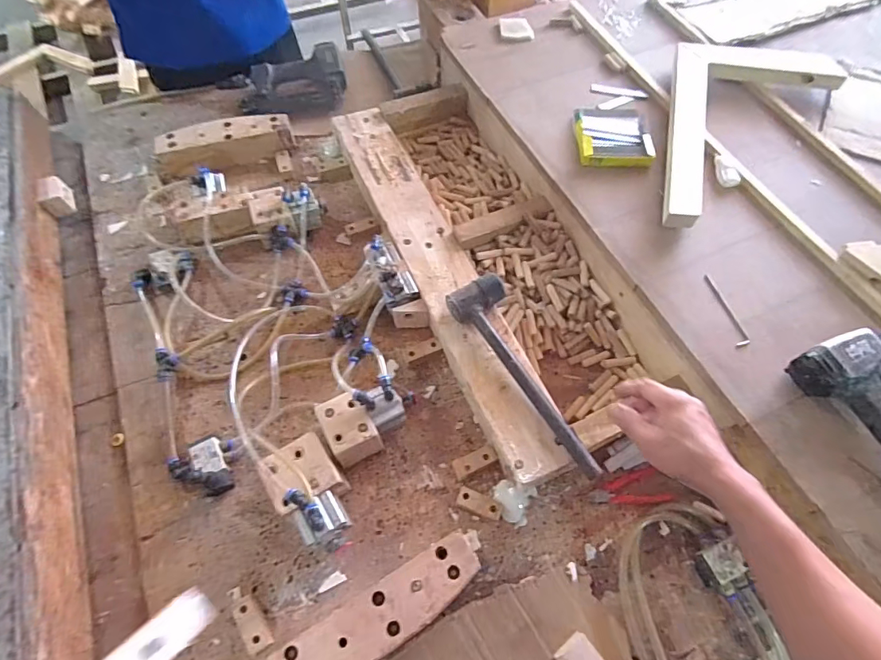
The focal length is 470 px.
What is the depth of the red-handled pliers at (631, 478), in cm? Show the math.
Edge pixels: (590, 498), (675, 498)
Actual size parallel to the image plane ≈ 12.3 cm
Size in pixels = 675 − 590 = 85 px
Distance = focal length × actual size / size in pixels = 470 × 12.3 / 85 = 68.0 cm
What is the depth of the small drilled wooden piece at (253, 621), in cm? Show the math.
Edge pixels: (239, 597), (263, 650)
Actual size parallel to the image plane ≈ 7.1 cm
Size in pixels = √((263 − 239)² + (650 − 597)²) = 58 px
Distance = focal length × actual size / size in pixels = 470 × 7.1 / 58 = 57.5 cm
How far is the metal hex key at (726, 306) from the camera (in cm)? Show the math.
Edge pixels: (707, 274), (743, 347)
Actual size parallel to the image plane ≈ 11.8 cm
Size in pixels = √((743 − 707)² + (347 − 274)²) = 81 px
Distance = focal length × actual size / size in pixels = 470 × 11.8 / 81 = 68.5 cm
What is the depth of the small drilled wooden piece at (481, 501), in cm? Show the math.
Edge pixels: (456, 495), (501, 514)
Actual size parallel to the image plane ≈ 6.6 cm
Size in pixels = √((501 − 456)² + (514 − 495)²) = 49 px
Distance = focal length × actual size / size in pixels = 470 × 6.6 / 49 = 63.3 cm
